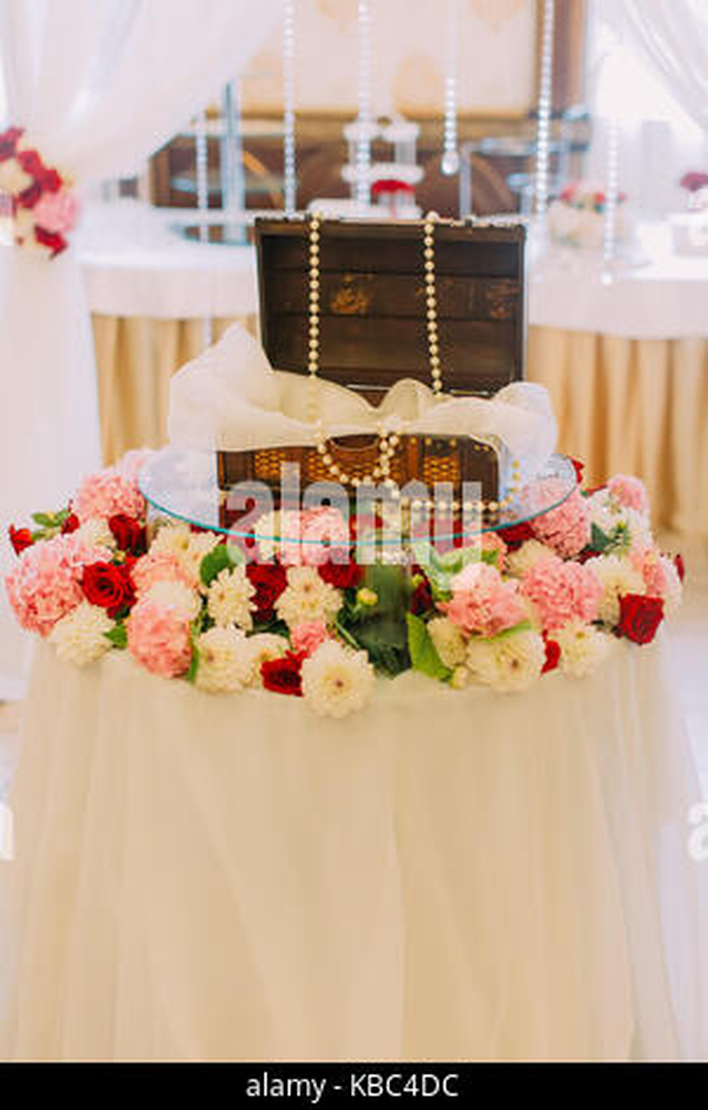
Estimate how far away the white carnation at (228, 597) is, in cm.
199.5
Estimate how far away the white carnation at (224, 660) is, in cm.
190.5
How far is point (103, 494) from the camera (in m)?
2.326
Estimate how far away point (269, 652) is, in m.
1.945
